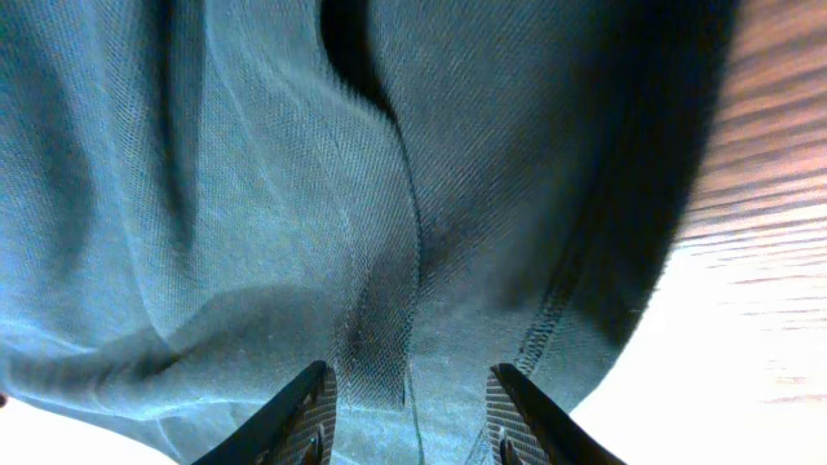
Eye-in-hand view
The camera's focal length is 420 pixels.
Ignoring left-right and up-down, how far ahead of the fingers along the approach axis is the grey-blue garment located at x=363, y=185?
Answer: 17 millimeters.
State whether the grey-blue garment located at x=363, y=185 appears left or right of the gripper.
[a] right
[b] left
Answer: [b]
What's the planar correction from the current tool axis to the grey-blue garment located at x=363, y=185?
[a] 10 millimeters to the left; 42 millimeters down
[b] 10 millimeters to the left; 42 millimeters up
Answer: [b]
